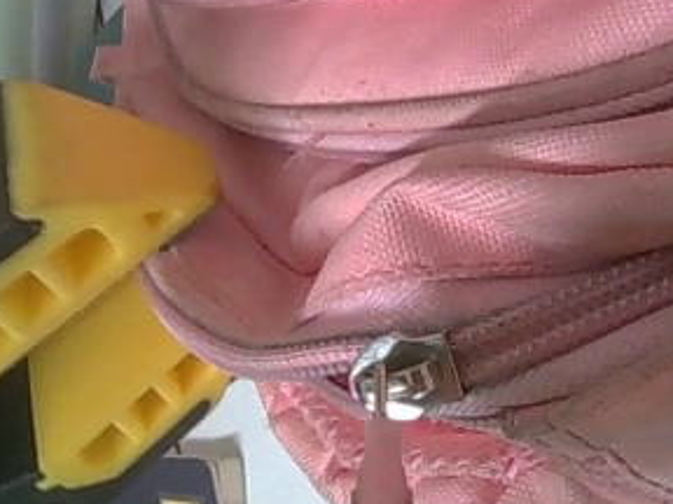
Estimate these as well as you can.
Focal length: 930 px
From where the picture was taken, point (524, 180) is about eleven centimetres away.
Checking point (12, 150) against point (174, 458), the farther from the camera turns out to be point (174, 458).
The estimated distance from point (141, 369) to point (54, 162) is five centimetres.
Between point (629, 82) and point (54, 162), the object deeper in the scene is point (54, 162).
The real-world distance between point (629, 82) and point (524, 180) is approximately two centimetres.
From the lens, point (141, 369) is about nineteen centimetres away.
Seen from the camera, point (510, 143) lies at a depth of twelve centimetres.
